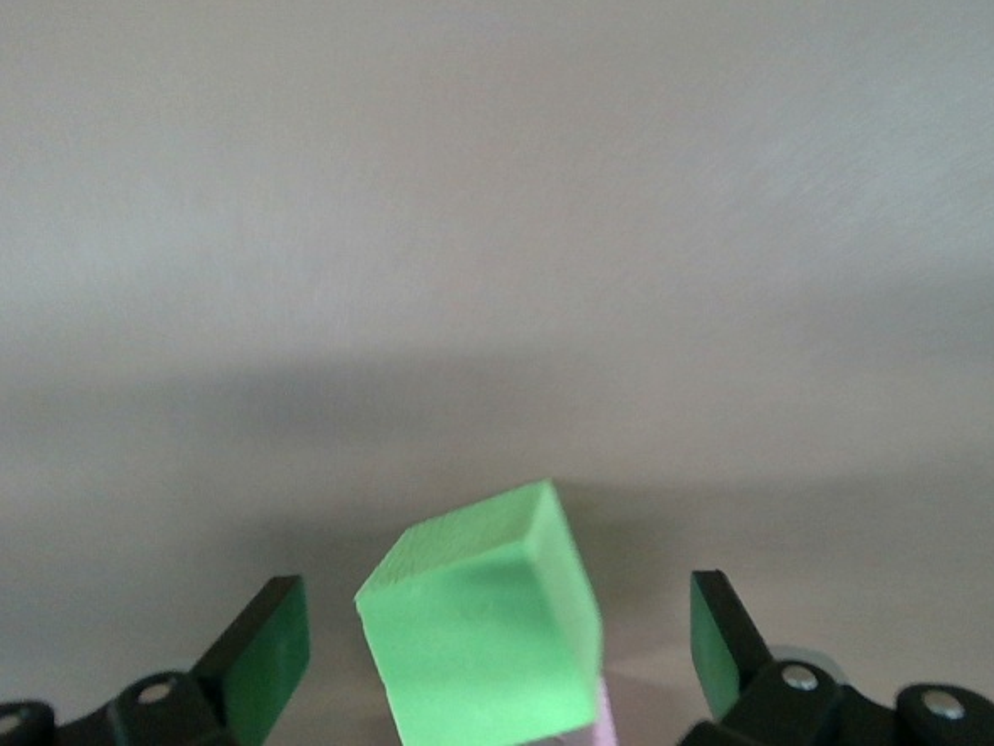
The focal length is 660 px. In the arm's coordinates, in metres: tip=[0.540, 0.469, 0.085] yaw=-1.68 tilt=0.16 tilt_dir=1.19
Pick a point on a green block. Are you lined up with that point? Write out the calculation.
Green block: at (478, 606)
Going straight down, the gripper lands at: (507, 568)
Gap right in the image ≈ -0.008 m
Gap up in the image ≈ -0.011 m
Image right, in the arm's axes = (cos(yaw), sin(yaw)) = (cos(-1.68), sin(-1.68)) = (-0.109, -0.994)
Image up, in the arm's axes = (-sin(yaw), cos(yaw)) = (0.994, -0.109)
Move = gap right × image right + gap up × image up = -0.008 × (-0.109, -0.994) + (-0.011) × (0.994, -0.109) = (-0.010, 0.009) m
Goal = tip + move = (0.540, 0.469) + (-0.010, 0.009) = (0.530, 0.478) m
Distance to move = √((-0.010)² + 0.009²) = 0.013 m
Lined up (within 0.02 m)? 0.013 < 0.02, so yes
